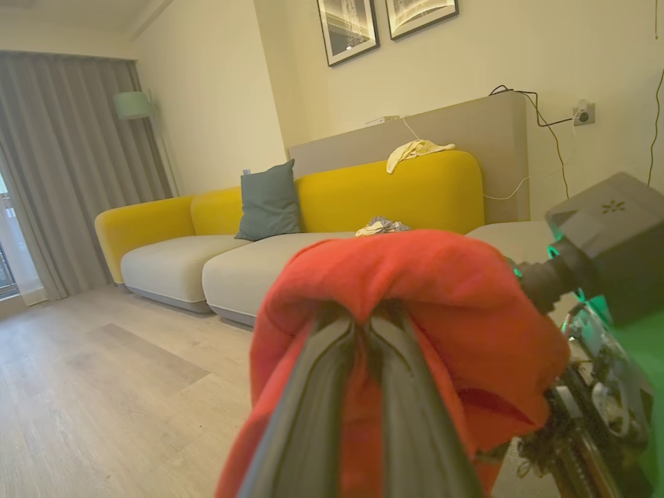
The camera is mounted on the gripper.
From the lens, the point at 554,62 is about 1.40m away.
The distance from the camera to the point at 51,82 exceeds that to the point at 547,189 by 1.33m.
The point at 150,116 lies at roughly 3.44m from the camera.
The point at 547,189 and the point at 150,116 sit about 3.54m from each other.
